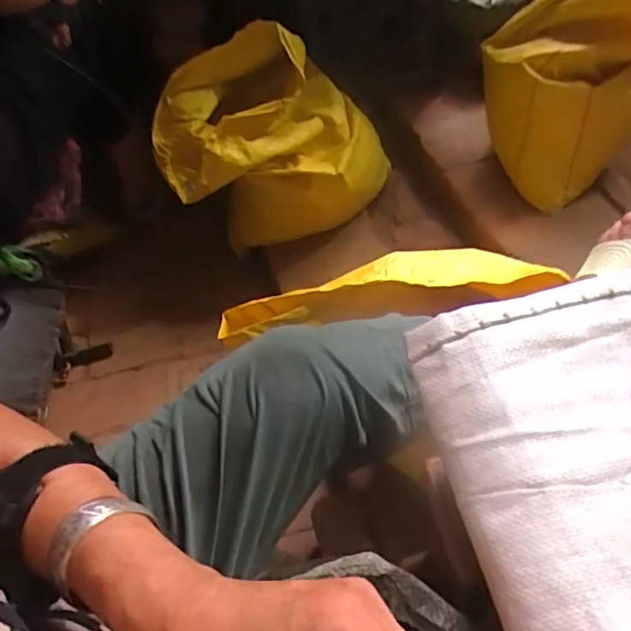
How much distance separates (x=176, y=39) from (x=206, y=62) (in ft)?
0.810

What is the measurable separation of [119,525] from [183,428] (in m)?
0.157

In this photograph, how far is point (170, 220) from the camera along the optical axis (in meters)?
1.103

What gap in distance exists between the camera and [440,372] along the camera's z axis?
304 mm

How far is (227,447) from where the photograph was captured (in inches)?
16.09

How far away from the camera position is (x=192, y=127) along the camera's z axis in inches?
36.52

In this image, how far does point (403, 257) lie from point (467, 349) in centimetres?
37.4

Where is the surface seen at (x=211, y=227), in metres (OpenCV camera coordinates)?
(-0.199, -0.169, 1.085)

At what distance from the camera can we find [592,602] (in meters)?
0.226

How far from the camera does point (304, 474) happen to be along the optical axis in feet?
1.405

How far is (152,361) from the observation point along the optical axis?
101.2cm

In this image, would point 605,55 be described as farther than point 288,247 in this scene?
No

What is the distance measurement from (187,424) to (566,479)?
26.5cm

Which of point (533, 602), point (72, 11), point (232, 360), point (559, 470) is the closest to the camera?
point (533, 602)

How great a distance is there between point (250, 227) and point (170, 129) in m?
0.219

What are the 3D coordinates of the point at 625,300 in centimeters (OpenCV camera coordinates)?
(17.5, -0.9, 31.9)

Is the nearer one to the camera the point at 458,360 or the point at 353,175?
the point at 458,360

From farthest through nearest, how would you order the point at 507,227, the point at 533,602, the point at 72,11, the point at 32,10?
the point at 507,227 → the point at 72,11 → the point at 32,10 → the point at 533,602

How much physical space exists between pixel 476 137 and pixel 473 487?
1.076 meters

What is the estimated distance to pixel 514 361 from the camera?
298 mm

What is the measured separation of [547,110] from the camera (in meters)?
0.944

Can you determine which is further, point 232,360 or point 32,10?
point 32,10

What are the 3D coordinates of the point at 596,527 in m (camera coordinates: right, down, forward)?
(0.120, 0.091, 0.243)
